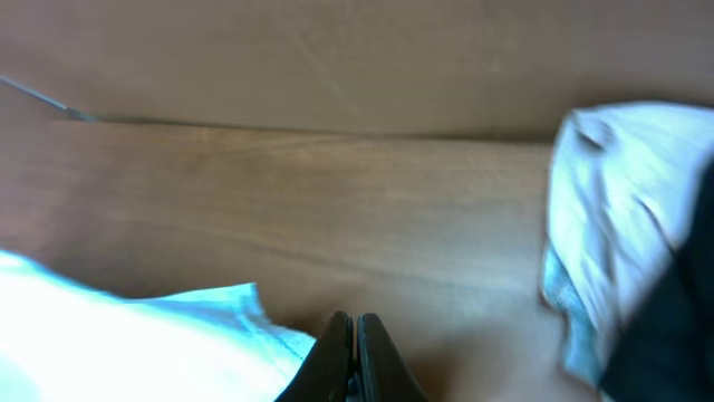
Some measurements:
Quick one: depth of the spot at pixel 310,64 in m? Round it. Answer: 0.33 meters
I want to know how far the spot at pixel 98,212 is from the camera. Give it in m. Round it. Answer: 0.61 meters
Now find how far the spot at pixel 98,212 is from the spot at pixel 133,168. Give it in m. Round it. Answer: 0.09 meters
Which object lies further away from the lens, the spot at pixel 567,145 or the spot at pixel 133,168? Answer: the spot at pixel 133,168
